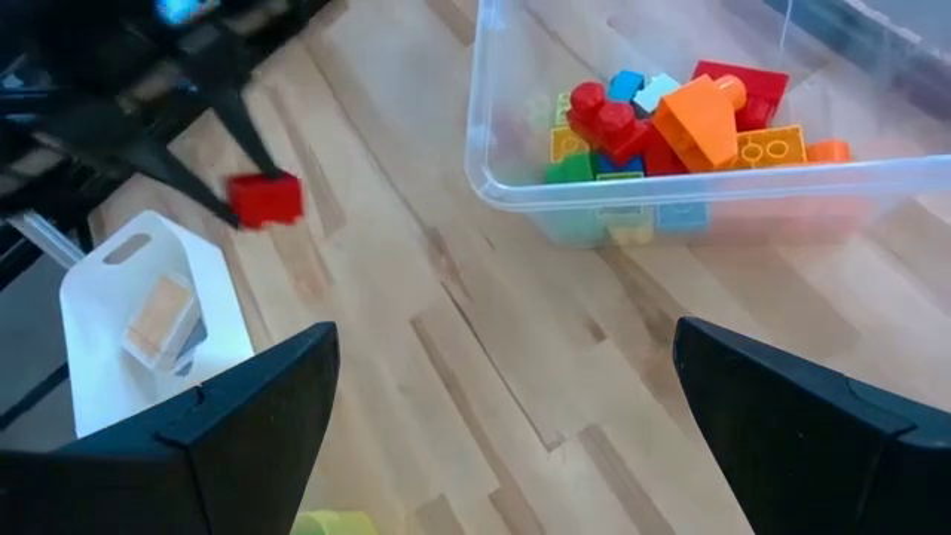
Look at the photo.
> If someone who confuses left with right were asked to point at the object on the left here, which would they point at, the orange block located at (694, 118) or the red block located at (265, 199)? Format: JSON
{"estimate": "the orange block"}
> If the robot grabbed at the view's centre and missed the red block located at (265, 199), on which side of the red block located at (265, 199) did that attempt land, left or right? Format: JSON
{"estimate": "right"}
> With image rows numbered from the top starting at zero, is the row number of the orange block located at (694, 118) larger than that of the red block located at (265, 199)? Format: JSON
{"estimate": "no"}
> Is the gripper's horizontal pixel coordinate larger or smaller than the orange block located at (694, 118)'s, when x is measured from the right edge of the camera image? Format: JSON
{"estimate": "larger"}
